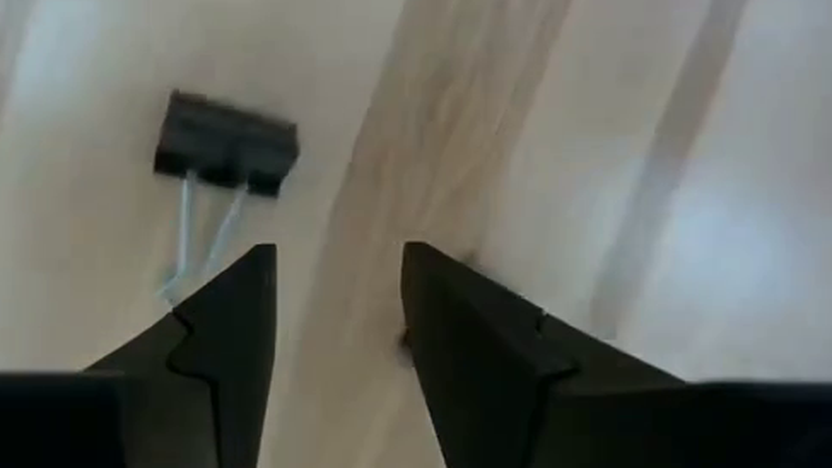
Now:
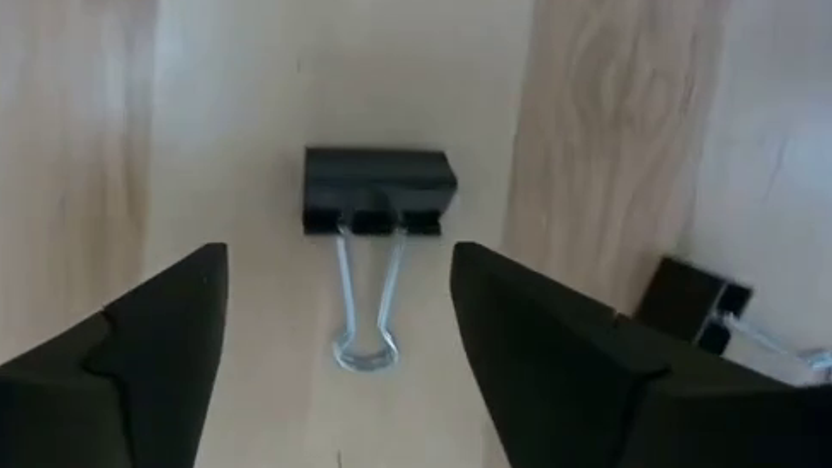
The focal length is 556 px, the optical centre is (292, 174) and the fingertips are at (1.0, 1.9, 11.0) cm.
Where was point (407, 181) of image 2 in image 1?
[264, 143]
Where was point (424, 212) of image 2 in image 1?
[268, 174]
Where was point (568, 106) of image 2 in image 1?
[409, 114]
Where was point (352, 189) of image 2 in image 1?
[212, 141]
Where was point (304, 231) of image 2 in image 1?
[154, 168]
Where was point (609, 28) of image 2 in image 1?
[453, 60]
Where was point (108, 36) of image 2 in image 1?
out of view
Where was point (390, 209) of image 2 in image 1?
[238, 165]
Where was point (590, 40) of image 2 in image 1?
[437, 66]
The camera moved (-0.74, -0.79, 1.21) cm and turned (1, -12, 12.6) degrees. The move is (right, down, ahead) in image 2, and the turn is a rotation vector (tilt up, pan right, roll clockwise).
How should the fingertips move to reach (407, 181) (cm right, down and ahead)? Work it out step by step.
Match in image 1: (264, 143)
Lens distortion: small
Without the rotation = (264, 143) rotated by (-1, 12, -12.6) degrees = (375, 146)
Disparity in y = 146 - 181 = -35 px
Pixels from centre = 146 - 174 = -28 px
Depth = (focal length * move down - pixels from centre * move ahead) / disparity = (556 * (-0.79) - (-28) * 1.21) / (-35) = (-439.24 - (-33.88)) / (-35) = -405.36 / (-35) = 11.6 cm
Right of the camera = (x - centre x) * depth / focal length = (407 - 292) * 11.6 / 556 = 2.4 cm
Down from the camera = (y - centre y) * depth / focal length = (181 - 174) * 11.6 / 556 = 0.1 cm
From the fingertips = (right, down, depth) - fingertips = (2.4, 0.1, 11.6) - (1.0, 1.9, 11.0) = (1.4, -1.8, 0.6) cm
If I closed now, would that point be between the fingertips? maybe
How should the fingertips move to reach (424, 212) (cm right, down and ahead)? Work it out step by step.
Match in image 1: (268, 174)
Lens distortion: small
Without the rotation = (268, 174) rotated by (-1, 12, -12.6) degrees = (386, 176)
Disparity in x = 386 - 424 = -38 px
Pixels from centre = 386 - 292 = 94 px
Depth = (focal length * move right - pixels from centre * move ahead) / disparity = (556 * (-0.74) - 94 * 1.21) / (-38) = (-411.44 - 113.74) / (-38) = -525.18 / (-38) = 13.8 cm
Right of the camera = (x - centre x) * depth / focal length = (424 - 292) * 13.8 / 556 = 3.3 cm
Down from the camera = (y - centre y) * depth / focal length = (212 - 174) * 13.8 / 556 = 0.9 cm
From the fingertips = (right, down, depth) - fingertips = (3.3, 0.9, 13.8) - (1.0, 1.9, 11.0) = (2.3, -1.0, 2.8) cm
If I closed now, would that point be between the fingertips? no
